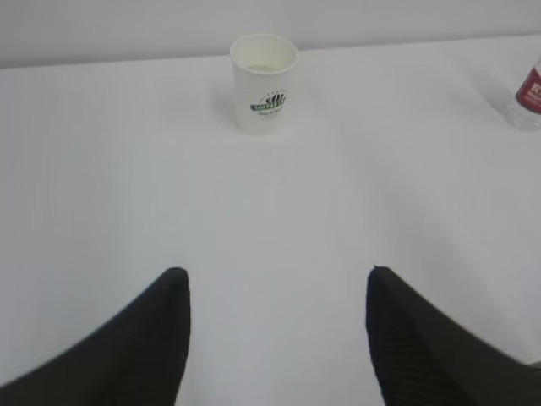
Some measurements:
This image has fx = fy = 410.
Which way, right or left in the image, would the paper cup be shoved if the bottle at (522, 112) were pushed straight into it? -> left
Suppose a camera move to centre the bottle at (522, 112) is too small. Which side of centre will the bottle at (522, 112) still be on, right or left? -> right
